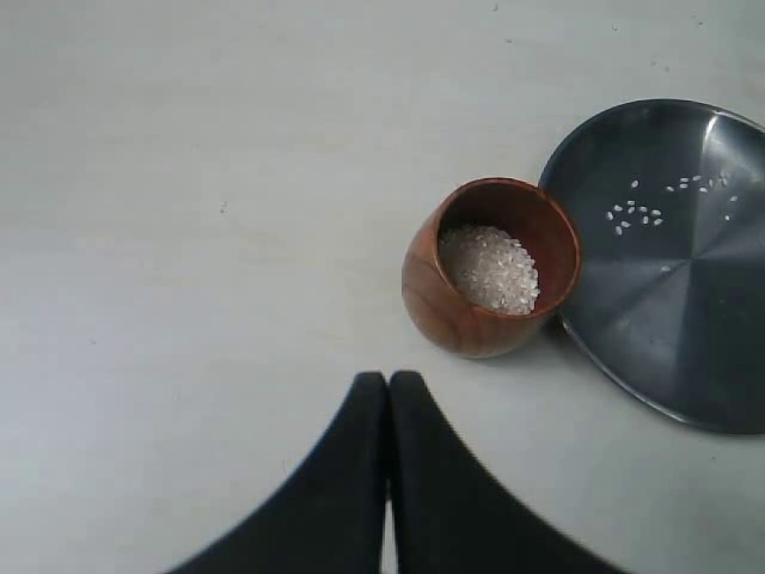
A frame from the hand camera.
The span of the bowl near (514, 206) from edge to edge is 8.6 cm.
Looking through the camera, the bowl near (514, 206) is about 28.0 cm away.
